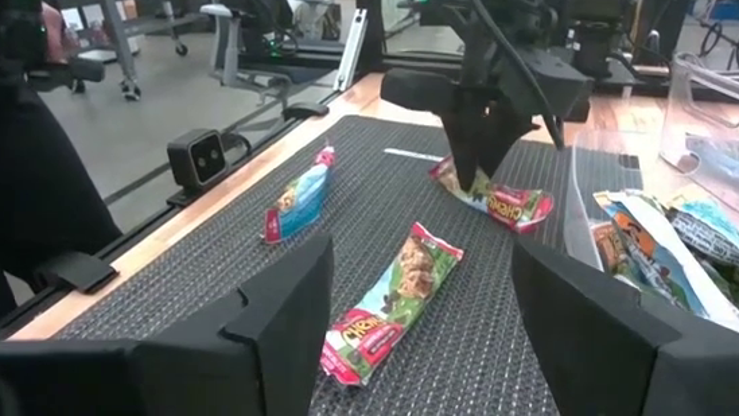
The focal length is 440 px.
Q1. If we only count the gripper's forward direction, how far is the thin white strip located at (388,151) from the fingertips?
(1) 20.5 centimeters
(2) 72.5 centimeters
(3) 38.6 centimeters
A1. 3

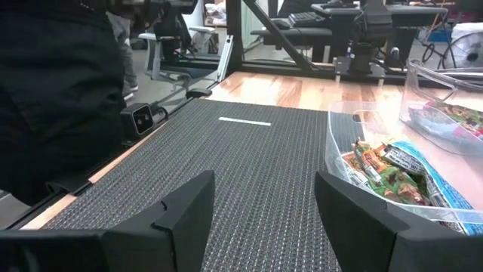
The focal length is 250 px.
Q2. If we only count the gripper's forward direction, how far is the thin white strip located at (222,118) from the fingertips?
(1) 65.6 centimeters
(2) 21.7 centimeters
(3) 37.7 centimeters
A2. 3

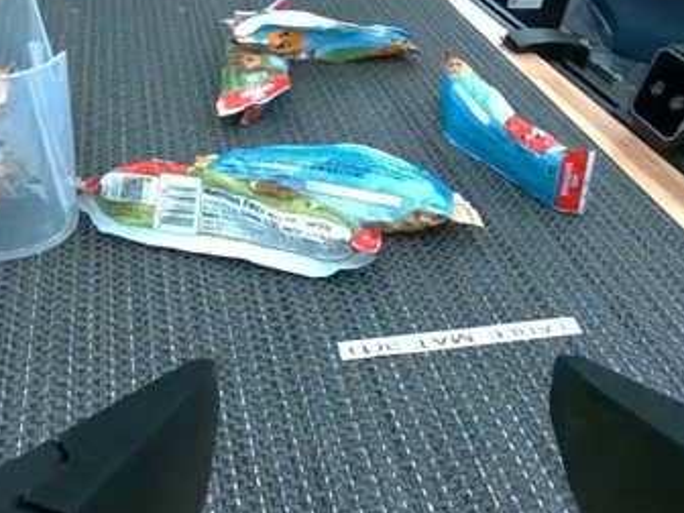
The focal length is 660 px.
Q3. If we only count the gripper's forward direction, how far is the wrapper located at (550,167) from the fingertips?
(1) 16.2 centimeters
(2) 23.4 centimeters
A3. 2

